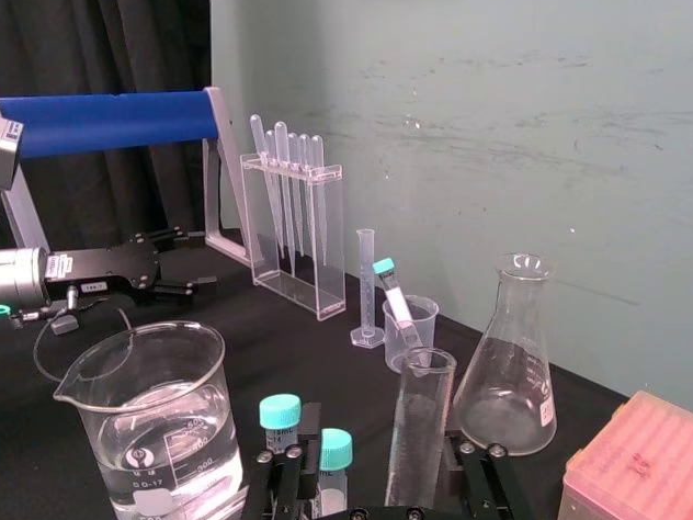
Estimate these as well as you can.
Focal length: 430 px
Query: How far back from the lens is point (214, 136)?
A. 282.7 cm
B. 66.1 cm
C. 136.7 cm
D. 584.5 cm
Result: B. 66.1 cm
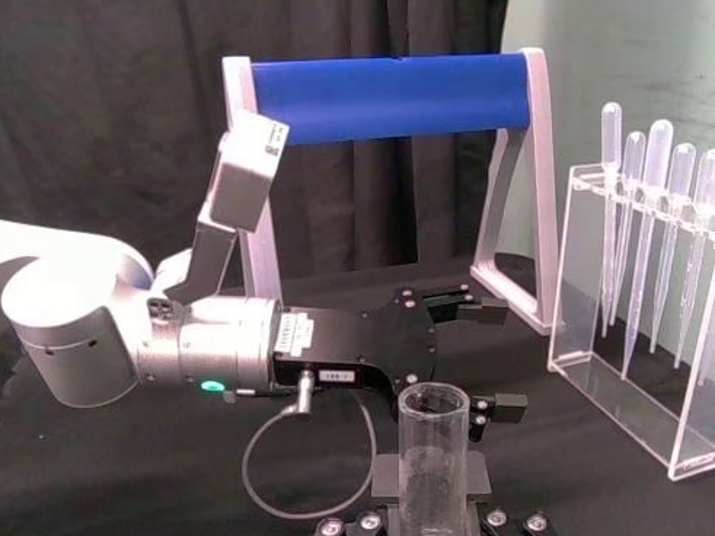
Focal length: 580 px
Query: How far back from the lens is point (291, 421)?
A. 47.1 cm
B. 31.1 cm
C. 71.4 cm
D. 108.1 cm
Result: A. 47.1 cm
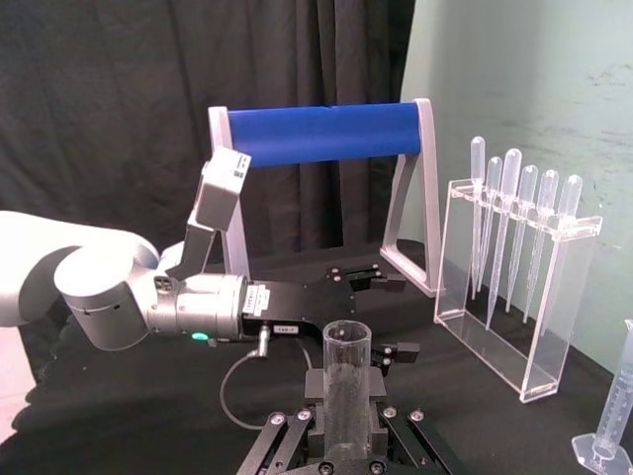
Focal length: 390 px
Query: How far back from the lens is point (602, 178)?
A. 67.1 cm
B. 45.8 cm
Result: A. 67.1 cm
